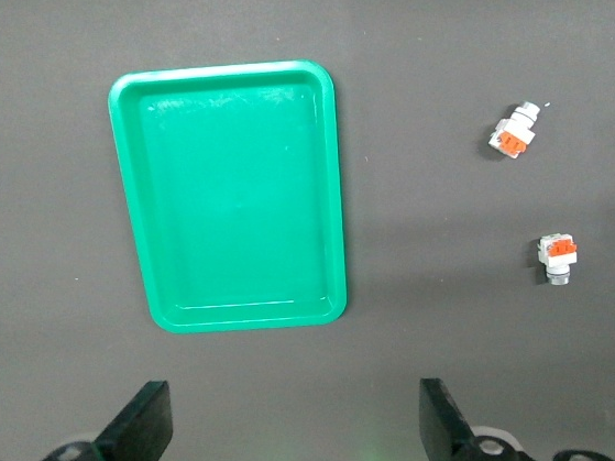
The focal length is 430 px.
- How distant is the green tray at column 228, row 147 from the gripper fingertips?
- 0.428m.
